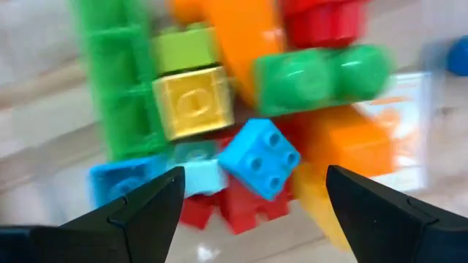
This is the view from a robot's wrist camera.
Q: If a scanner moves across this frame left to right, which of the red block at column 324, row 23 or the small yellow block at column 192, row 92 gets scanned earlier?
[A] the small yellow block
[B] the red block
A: A
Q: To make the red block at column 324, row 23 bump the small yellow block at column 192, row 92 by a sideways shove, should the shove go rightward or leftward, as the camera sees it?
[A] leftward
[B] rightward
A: A
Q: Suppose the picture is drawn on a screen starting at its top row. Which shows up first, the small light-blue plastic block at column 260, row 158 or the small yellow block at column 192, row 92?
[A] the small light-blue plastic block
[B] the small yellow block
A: B
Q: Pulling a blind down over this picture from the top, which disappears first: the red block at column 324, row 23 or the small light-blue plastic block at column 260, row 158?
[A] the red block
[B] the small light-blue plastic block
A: A
